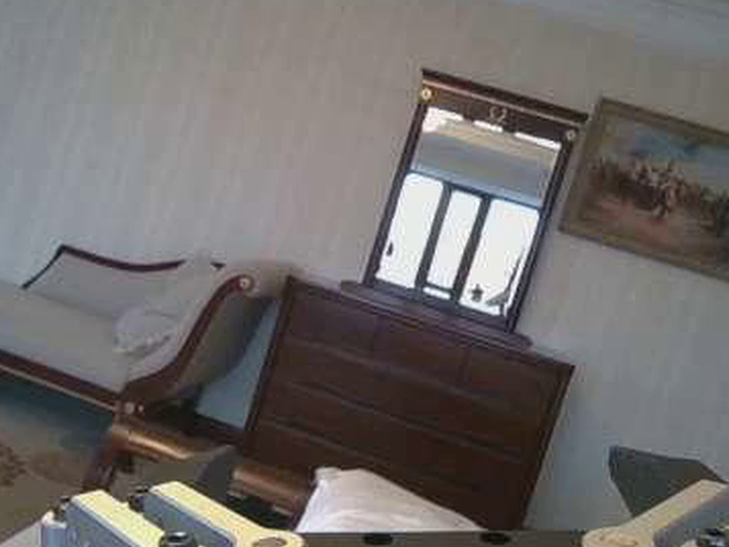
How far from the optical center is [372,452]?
3099 millimetres

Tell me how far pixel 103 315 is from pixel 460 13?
206.1 centimetres

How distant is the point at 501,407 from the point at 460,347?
0.887 feet

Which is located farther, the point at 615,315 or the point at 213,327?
the point at 615,315

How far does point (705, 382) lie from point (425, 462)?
1.28m

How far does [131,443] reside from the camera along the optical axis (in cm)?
169.3

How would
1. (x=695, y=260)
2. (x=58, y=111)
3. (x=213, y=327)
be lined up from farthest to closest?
(x=58, y=111) → (x=695, y=260) → (x=213, y=327)

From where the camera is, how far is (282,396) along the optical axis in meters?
3.16

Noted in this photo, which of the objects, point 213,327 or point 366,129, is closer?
point 213,327

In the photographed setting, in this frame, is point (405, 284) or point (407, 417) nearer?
point (407, 417)

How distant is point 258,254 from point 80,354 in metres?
0.95

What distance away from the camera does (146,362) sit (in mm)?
2992

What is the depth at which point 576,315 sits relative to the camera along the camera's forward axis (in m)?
3.46

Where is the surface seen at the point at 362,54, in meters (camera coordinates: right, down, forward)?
(-0.010, -0.974, 3.571)

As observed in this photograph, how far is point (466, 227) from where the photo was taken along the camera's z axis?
3.49m

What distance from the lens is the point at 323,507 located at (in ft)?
4.95

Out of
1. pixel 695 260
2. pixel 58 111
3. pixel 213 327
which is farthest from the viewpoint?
pixel 58 111

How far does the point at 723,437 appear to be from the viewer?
11.062 ft

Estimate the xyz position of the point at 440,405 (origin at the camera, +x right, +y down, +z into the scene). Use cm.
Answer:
(28.7, 50.2, 306.1)

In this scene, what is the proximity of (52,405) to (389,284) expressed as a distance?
1507mm

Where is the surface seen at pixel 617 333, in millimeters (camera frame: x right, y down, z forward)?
(1085, 258, 3432)

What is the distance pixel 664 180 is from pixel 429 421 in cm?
144.2

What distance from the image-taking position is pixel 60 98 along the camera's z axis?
3.77 meters
